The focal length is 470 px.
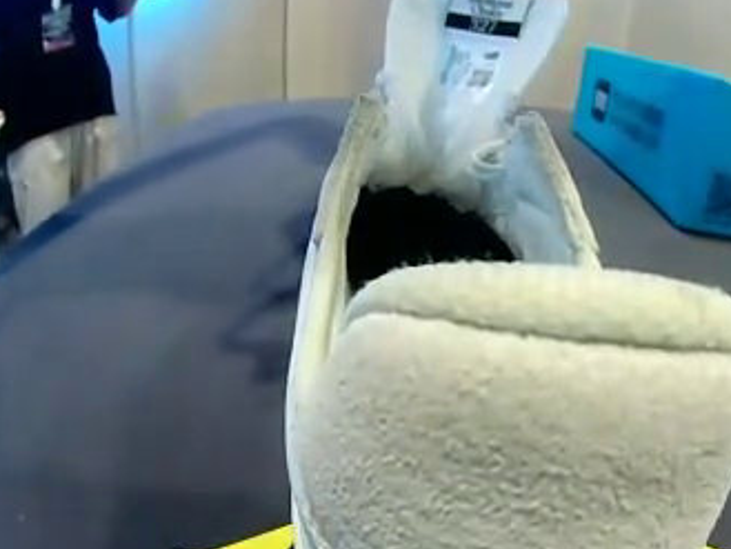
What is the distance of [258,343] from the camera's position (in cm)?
22.4

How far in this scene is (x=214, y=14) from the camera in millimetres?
1695

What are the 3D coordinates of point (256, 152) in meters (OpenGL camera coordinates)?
(-0.136, 0.149, -0.548)

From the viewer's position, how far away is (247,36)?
176.9cm

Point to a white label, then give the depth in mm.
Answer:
(485, 23), 169 mm

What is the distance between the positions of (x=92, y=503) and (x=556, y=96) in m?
1.778

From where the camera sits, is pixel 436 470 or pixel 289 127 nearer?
pixel 436 470

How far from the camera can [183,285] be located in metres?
0.281

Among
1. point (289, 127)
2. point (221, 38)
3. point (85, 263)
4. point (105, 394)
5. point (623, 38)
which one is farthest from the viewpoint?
point (221, 38)

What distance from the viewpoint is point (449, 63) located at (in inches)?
6.61

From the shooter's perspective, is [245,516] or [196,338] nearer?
[245,516]

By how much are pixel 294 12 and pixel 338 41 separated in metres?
0.272

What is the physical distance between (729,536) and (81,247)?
1.537ft

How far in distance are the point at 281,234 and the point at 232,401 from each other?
0.163 metres

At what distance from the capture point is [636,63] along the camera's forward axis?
41.4cm

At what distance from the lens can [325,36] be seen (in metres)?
1.703

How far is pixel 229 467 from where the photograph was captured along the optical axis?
16.0 cm

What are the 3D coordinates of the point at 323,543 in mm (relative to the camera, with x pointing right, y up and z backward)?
(-7, -35, -55)
